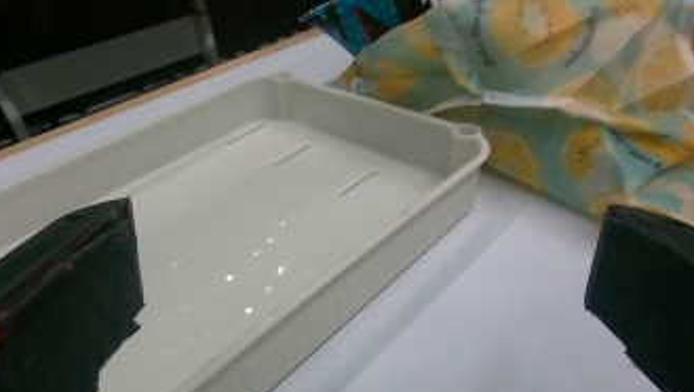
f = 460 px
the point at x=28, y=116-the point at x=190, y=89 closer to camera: The point at x=190, y=89
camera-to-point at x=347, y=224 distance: 0.261 metres
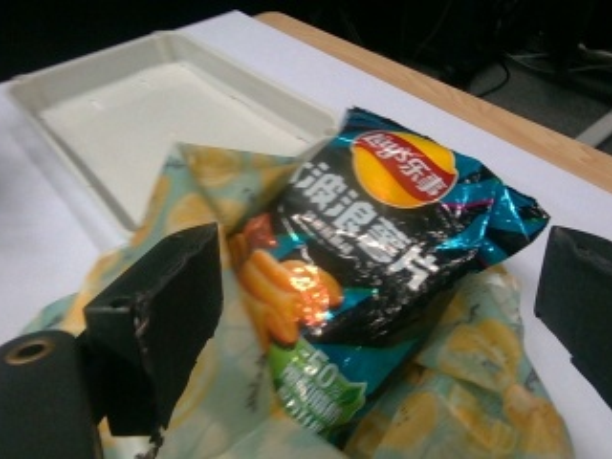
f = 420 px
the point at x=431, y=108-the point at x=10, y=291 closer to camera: The point at x=10, y=291
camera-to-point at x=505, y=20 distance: 1.653 metres
